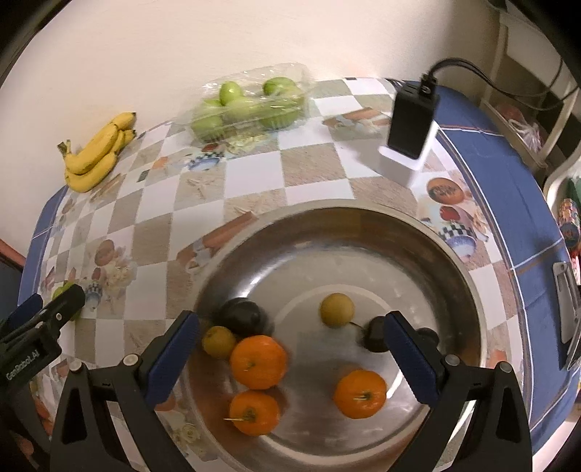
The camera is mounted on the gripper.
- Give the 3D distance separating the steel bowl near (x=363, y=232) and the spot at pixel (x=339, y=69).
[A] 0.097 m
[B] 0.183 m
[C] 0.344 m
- [C] 0.344 m
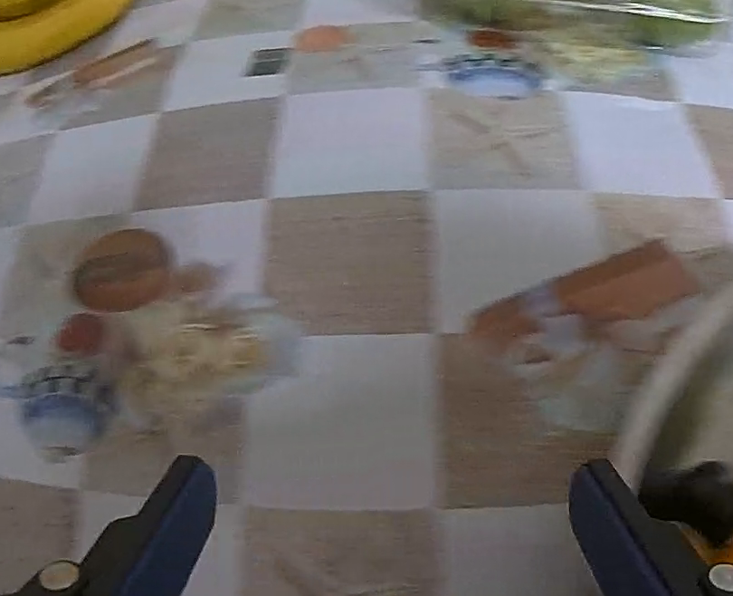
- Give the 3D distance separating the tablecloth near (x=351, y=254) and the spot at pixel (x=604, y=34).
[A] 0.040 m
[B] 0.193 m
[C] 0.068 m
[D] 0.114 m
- [B] 0.193 m
